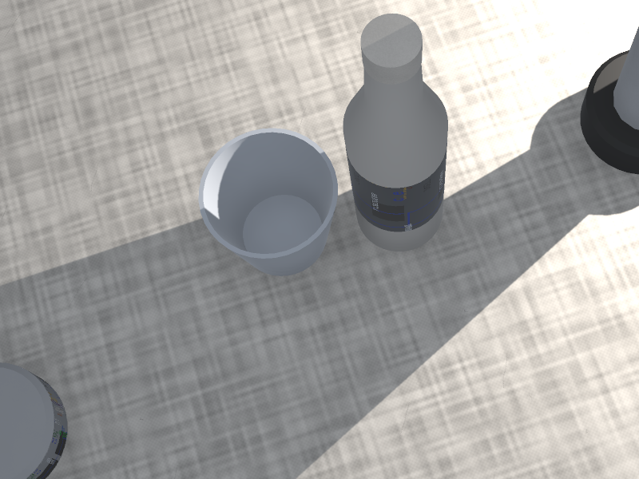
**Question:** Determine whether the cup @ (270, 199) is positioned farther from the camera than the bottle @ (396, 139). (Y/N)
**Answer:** Y

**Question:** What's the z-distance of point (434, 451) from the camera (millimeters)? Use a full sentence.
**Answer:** Relative to the camera, point (434, 451) sits at a depth of 658 millimeters.

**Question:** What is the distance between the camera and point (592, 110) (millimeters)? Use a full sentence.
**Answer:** Measured from the camera, point (592, 110) is 691 millimeters away.

